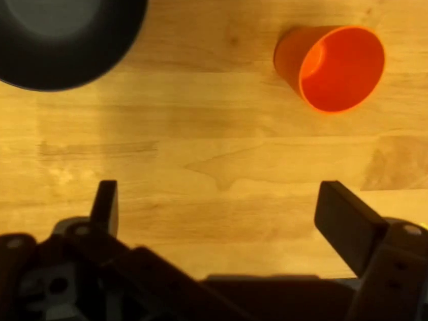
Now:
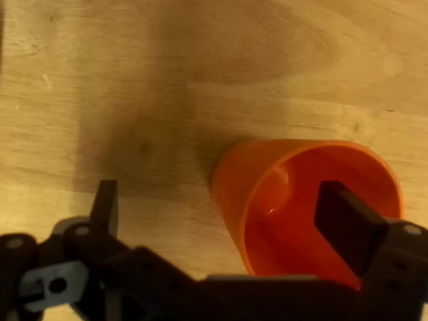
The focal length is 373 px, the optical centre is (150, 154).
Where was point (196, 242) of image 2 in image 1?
[264, 96]
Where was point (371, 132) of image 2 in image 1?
[378, 13]
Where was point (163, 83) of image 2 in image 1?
out of view
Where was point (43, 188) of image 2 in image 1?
[175, 72]
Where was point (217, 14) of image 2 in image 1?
out of view
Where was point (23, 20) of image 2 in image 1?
out of view
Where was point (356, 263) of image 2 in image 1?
on the gripper
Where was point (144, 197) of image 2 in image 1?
[233, 72]
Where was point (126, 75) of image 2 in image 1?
out of view
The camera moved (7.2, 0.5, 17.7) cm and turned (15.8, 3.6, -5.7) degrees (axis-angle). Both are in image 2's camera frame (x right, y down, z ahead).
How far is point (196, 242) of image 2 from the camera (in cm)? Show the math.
Match in image 1: (264, 96)
Lens distortion: small
Corrected for the turn = (264, 96) rotated by (-15.8, -3.6, 5.7) degrees = (239, 210)
Parallax in x = 239 − 196 = 43 px
Pixels from centre = 239 − 150 = 89 px
Depth = (focal length × move right − pixels from centre × move ahead) / parallax = (373 × 7.2 − 89 × 17.7) / 43 = (2685.6 − 1575.3) / 43 = 1110.3 / 43 = 25.8 cm
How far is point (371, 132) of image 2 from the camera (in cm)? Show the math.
Match in image 1: (378, 13)
Lens distortion: small
Corrected for the turn = (378, 13) rotated by (-15.8, -3.6, 5.7) degrees = (343, 144)
Parallax in x = 343 − 371 = -28 px
Pixels from centre = 343 − 150 = 193 px
Depth = (focal length × move right − pixels from centre × move ahead) / parallax = (373 × 7.2 − 193 × 17.7) / (-28) = (2685.6 − 3416.1) / (-28) = -730.5 / (-28) = 26.1 cm
